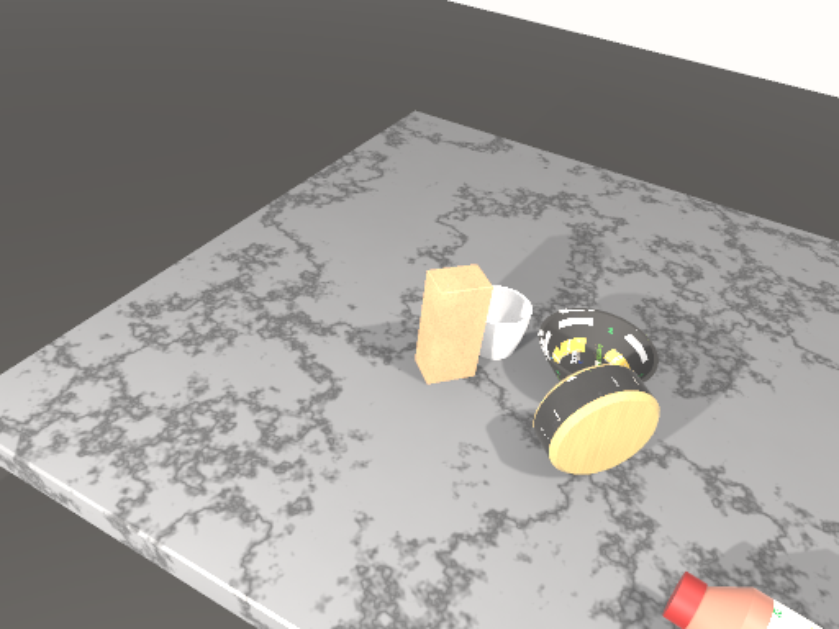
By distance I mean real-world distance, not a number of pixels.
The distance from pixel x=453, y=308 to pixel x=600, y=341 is 156 mm.
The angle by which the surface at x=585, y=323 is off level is 58°.
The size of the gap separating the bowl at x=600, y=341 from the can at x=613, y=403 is 8 mm.
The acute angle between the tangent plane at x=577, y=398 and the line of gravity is 51°.
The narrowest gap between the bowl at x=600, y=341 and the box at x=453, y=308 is 47 mm.
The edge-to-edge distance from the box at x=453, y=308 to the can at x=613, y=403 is 83 mm.
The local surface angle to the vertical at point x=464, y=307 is 0°.
